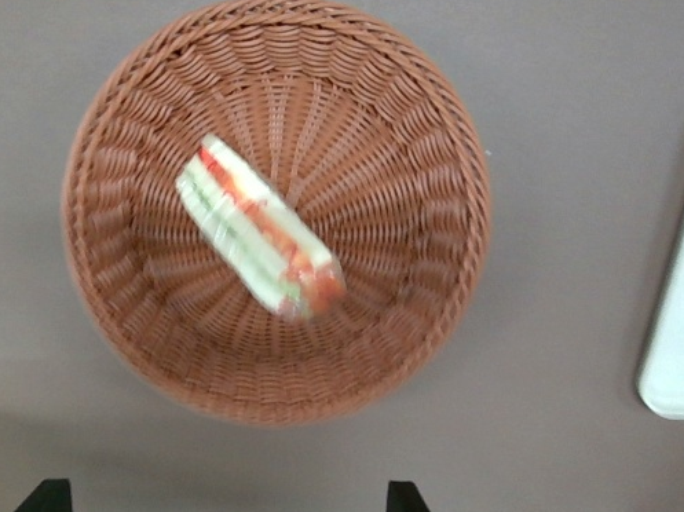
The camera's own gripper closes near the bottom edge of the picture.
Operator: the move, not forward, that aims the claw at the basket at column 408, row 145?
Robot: Depth aside, aligning with the basket needs a move of 0.111 meters right and 0.138 meters up.
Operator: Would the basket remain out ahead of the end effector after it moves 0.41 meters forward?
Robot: no
